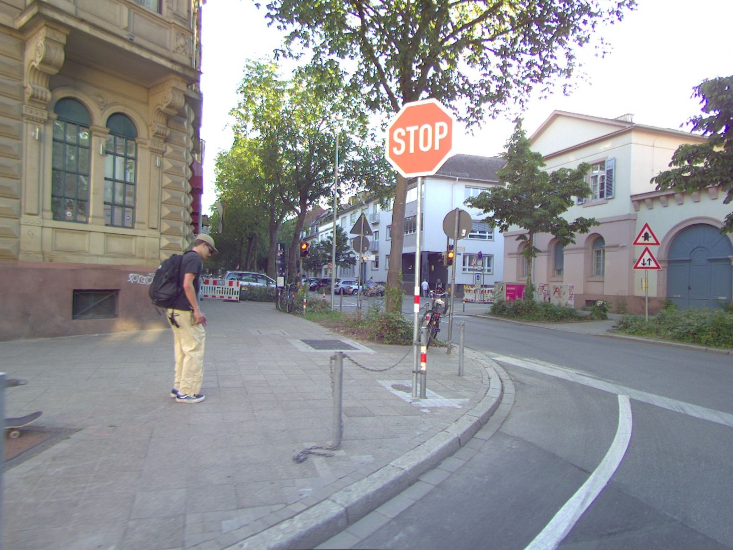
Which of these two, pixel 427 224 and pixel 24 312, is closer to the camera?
pixel 24 312

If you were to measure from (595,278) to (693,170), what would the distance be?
12.4m

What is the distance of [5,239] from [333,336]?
235 inches

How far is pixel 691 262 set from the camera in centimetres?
2012

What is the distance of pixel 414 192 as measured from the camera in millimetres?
43143

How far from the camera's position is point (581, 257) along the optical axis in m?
24.8

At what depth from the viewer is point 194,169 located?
11707mm

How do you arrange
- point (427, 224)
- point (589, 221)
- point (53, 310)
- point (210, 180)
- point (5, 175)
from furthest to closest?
point (210, 180), point (427, 224), point (589, 221), point (53, 310), point (5, 175)

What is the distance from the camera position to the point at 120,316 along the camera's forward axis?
8816mm

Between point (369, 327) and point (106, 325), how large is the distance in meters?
5.35

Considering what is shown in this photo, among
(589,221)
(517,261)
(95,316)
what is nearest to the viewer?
(95,316)

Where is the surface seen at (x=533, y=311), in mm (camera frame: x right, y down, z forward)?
(7018, 1480, 19402)

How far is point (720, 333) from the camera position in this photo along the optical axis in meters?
12.4

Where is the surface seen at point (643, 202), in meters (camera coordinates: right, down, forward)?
(12.97, -3.25, 21.95)

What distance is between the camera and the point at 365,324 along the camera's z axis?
10.6 m

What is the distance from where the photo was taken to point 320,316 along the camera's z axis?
13.3 metres

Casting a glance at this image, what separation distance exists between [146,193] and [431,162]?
6606 mm

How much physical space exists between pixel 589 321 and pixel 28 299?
1700cm

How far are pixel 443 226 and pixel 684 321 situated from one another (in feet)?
28.7

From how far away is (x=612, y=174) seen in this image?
75.5ft

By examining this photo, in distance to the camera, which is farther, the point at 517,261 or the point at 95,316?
the point at 517,261

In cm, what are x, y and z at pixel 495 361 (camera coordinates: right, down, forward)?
(227, 146, 808)

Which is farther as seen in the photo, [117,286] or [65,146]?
[117,286]
